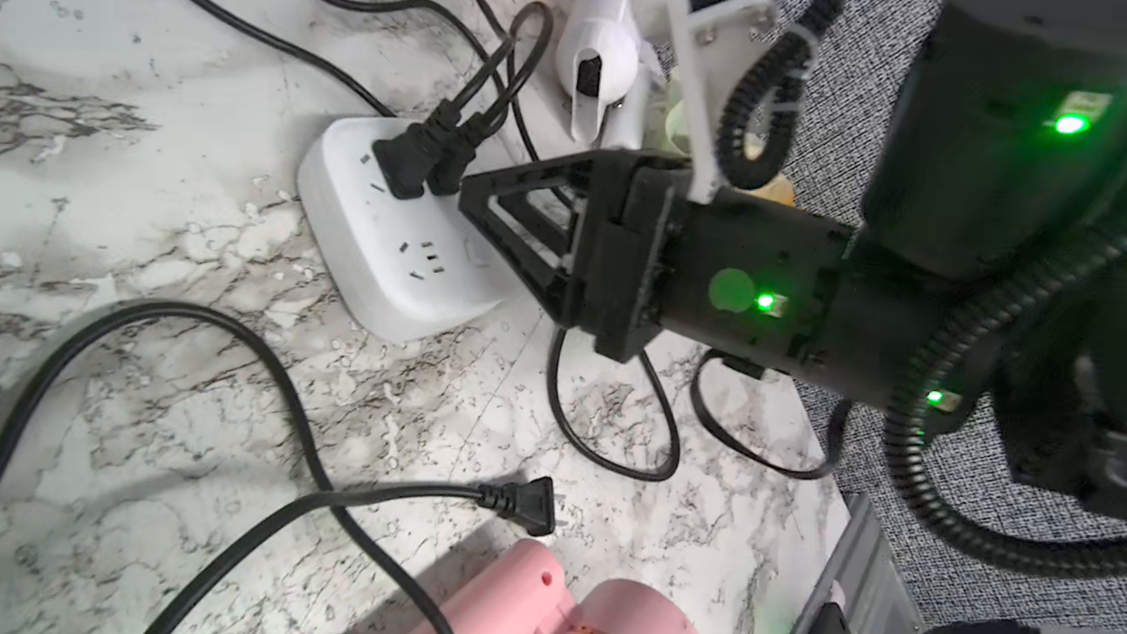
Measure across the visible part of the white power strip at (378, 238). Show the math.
Actual size ~ 6.4 cm
Edge pixels: (329, 272), (439, 197)
Apparent size = sqrt((439 - 329)**2 + (272 - 197)**2) = 133 px
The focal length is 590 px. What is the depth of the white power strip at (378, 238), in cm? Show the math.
Depth = focal length * actual size / apparent size = 590 * 6.4 / 133 = 28.4 cm
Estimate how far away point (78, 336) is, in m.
0.187
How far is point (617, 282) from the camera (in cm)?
21.2
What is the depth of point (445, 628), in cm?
20.7
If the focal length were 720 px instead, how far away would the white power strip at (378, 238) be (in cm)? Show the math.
Depth = focal length * actual size / apparent size = 720 * 6.4 / 133 = 34.6 cm
